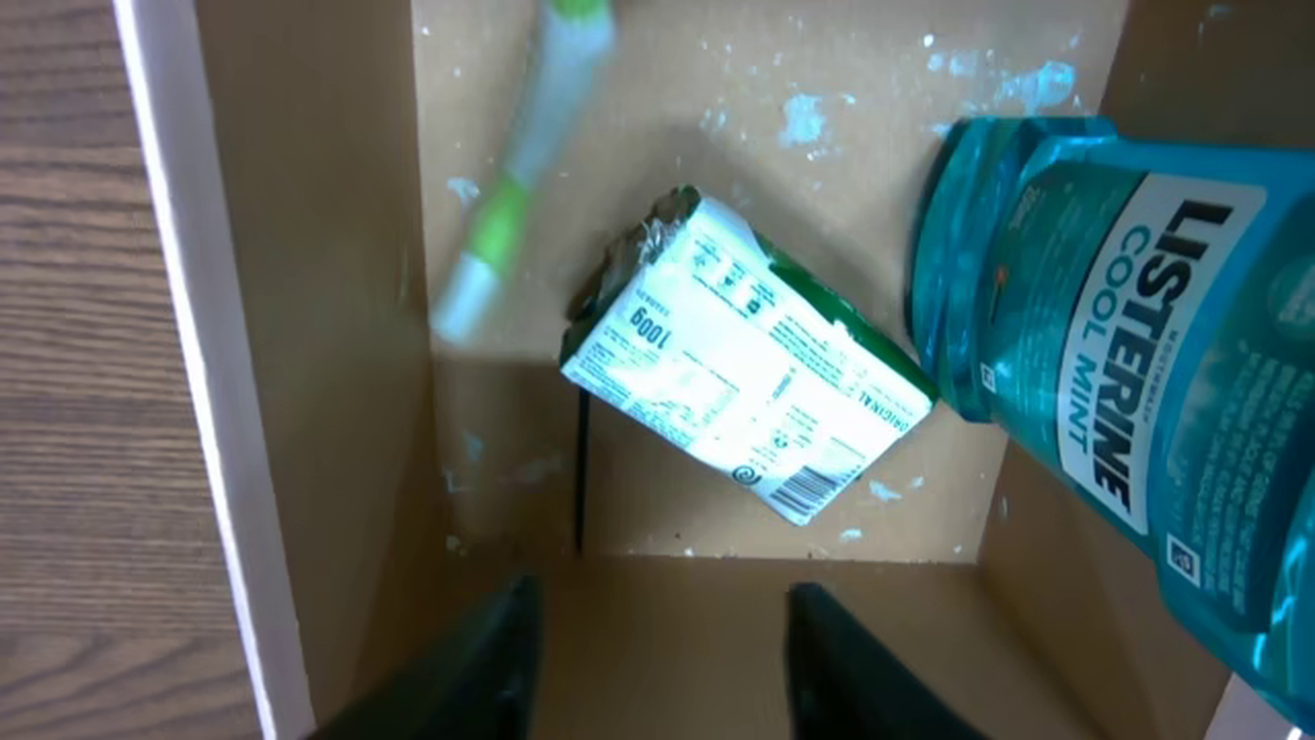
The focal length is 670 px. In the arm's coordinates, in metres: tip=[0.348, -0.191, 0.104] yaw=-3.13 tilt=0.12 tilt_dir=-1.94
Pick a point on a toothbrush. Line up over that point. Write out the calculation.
Toothbrush: pixel (578, 29)
Going straight down, the gripper lands at: (642, 396)
Error right in the image ~ -0.016 m
Error up in the image ~ 0.088 m
Image right, in the arm's axes = (cos(yaw), sin(yaw)) = (cos(-3.13), sin(-3.13)) = (-1.000, -0.012)
Image up, in the arm's axes = (-sin(yaw), cos(yaw)) = (0.012, -1.000)
Move = error right * image right + error up * image up = -0.016 * (-1.000, -0.012) + 0.088 * (0.012, -1.000) = (0.017, -0.088) m
Target = tip + move = (0.348, -0.191) + (0.017, -0.088) = (0.365, -0.279) m
Distance to move = sqrt(0.017**2 + (-0.088)**2) = 0.090 m
Lined up already (within 0.02 m)? 0.090 >= 0.02, so no
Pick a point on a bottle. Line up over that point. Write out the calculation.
Bottle: pixel (1112, 301)
Going straight down, the gripper lands at: (642, 396)
Error right in the image ~ 0.079 m
Error up in the image ~ 0.038 m
Image right, in the arm's axes = (cos(yaw), sin(yaw)) = (cos(-3.13), sin(-3.13)) = (-1.000, -0.012)
Image up, in the arm's axes = (-sin(yaw), cos(yaw)) = (0.012, -1.000)
Move = error right * image right + error up * image up = 0.079 * (-1.000, -0.012) + 0.038 * (0.012, -1.000) = (-0.079, -0.039) m
Target = tip + move = (0.348, -0.191) + (-0.079, -0.039) = (0.269, -0.230) m
Distance to move = sqrt((-0.079)**2 + (-0.039)**2) = 0.088 m
Lined up already (within 0.02 m)? 0.088 >= 0.02, so no
